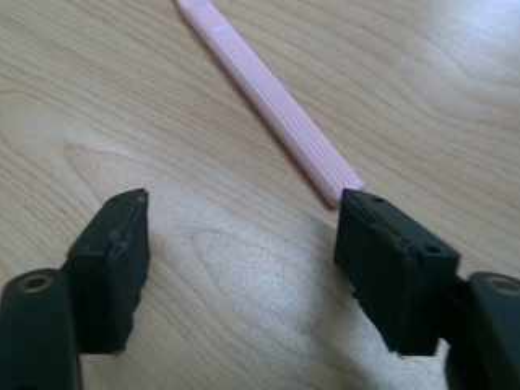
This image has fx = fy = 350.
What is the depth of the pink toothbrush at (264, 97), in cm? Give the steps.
Physical size ≈ 1.2 cm
Opposite edges: (255, 105), (280, 85)
Apparent size = √((280 − 255)² + (105 − 85)²) = 32 px
Depth = focal length × physical size / apparent size = 350 × 1.2 / 32 = 13.1 cm
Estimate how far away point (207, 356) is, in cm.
9.7
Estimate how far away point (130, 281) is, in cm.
7.6
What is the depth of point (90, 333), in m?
0.068
